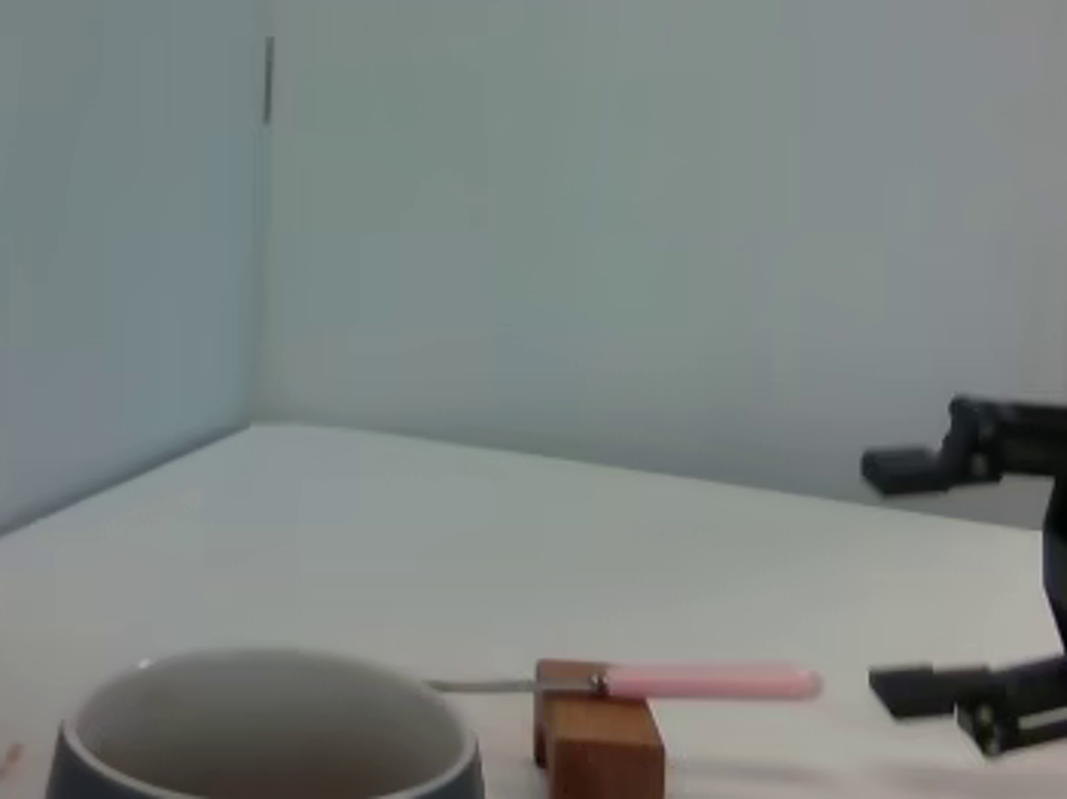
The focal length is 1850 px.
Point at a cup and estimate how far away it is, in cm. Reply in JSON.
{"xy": [227, 779], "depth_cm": 36.2}
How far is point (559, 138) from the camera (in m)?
0.94
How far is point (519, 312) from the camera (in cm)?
95.7
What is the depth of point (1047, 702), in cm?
50.5
